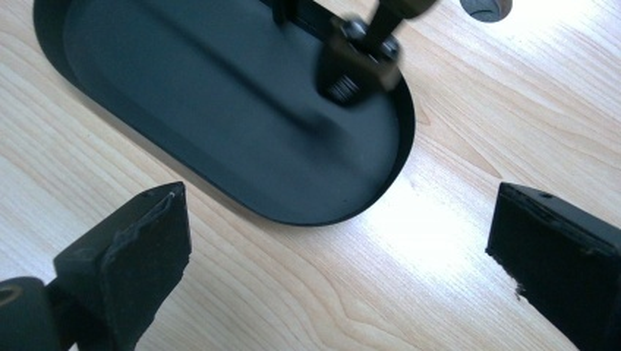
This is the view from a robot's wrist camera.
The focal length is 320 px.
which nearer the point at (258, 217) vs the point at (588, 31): The point at (258, 217).
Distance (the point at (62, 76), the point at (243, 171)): 164 mm.
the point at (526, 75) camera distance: 273 mm.
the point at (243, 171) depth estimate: 243 mm.
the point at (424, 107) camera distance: 262 mm.
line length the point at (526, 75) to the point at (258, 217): 257 mm.
